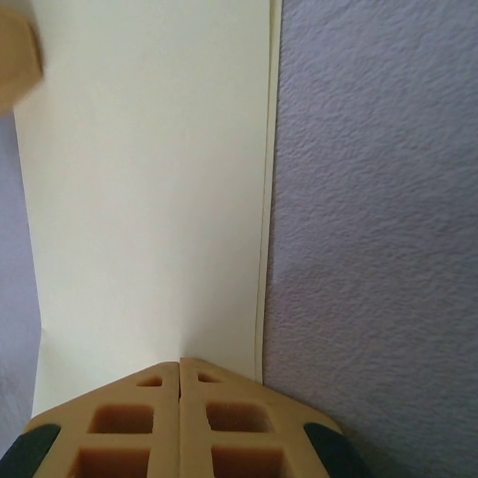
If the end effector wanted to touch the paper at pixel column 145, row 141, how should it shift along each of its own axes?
left 0.8 centimetres / up 5.5 centimetres / forward 0.7 centimetres
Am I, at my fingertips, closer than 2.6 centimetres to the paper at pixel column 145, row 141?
no
